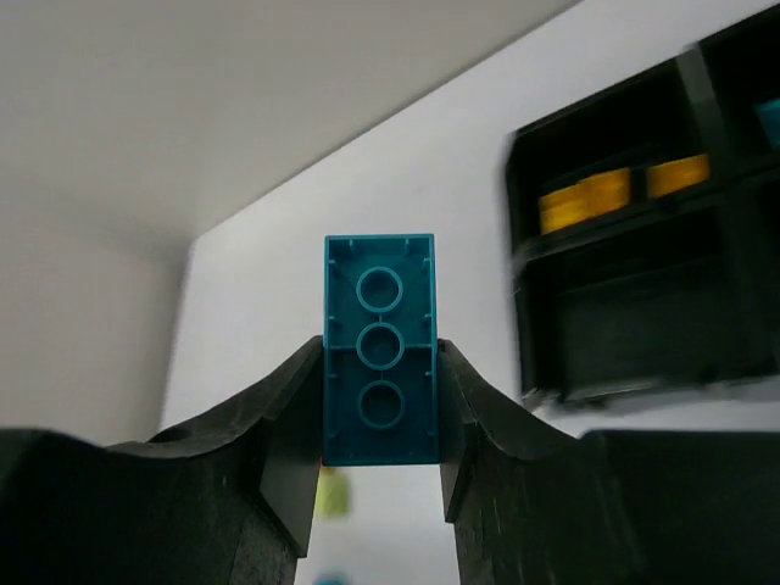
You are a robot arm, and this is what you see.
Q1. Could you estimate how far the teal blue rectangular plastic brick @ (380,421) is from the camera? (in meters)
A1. Roughly 0.128 m from the viewpoint.

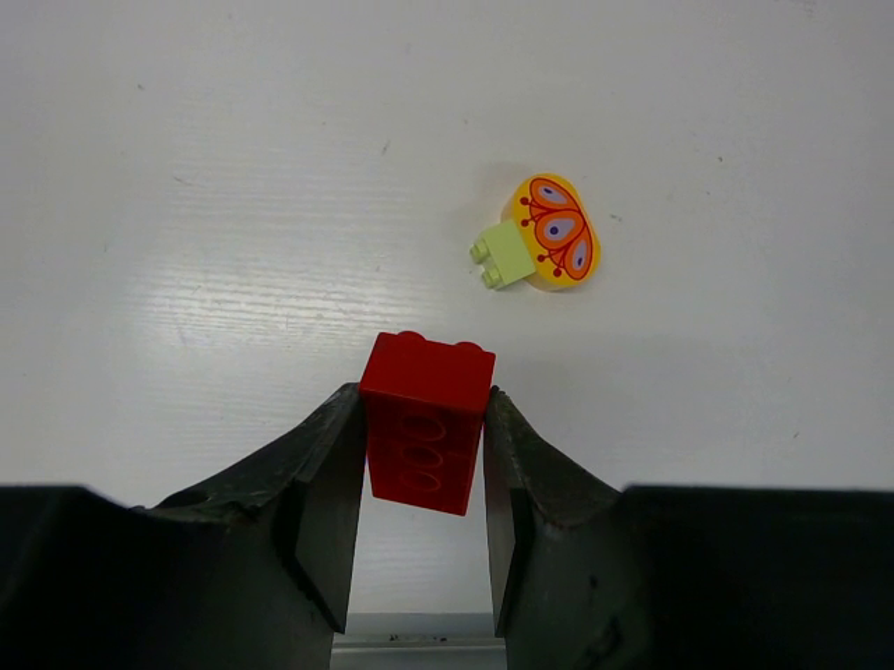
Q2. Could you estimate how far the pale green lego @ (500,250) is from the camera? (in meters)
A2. Roughly 0.296 m from the viewpoint.

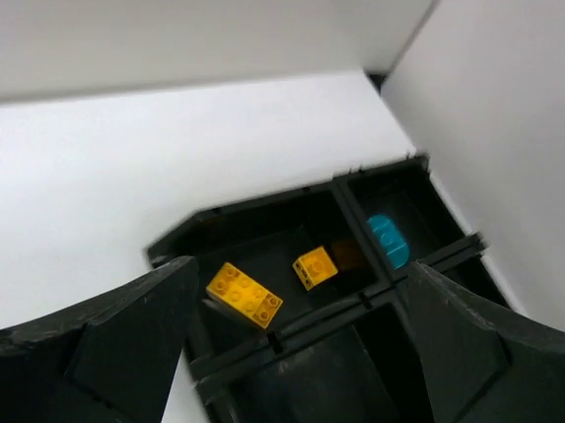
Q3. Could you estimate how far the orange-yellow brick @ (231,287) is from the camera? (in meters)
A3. Roughly 0.355 m from the viewpoint.

